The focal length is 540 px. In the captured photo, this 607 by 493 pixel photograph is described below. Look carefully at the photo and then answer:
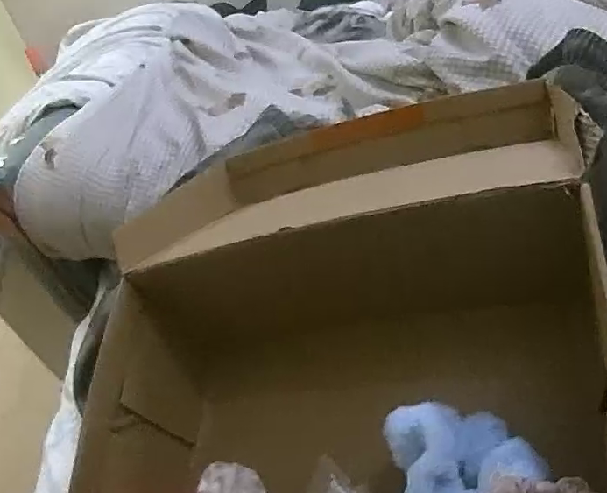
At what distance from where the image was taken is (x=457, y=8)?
526 mm

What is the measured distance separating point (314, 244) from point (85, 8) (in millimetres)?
1717

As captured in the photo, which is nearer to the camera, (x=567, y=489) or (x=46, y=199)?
(x=567, y=489)

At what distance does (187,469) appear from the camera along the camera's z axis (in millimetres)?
346

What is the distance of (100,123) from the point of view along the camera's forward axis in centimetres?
64.4

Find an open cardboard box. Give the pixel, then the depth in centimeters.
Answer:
(376,261), 29.9 centimeters

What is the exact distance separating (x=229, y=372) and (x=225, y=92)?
0.42 m

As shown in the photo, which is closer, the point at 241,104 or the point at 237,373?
the point at 237,373

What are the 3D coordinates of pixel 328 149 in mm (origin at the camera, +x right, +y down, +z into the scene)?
(20, -83, 454)

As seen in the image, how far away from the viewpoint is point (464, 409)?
0.29m

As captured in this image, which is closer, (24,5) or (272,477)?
(272,477)

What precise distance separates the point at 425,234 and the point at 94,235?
439mm

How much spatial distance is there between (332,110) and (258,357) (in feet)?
0.89

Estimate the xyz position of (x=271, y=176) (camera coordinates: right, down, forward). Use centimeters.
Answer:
(-2.8, -6.3, 47.7)

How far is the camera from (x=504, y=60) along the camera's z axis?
0.45 meters

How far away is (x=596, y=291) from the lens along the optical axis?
0.22 meters

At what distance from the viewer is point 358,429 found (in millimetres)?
312

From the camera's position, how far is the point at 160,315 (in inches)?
14.31
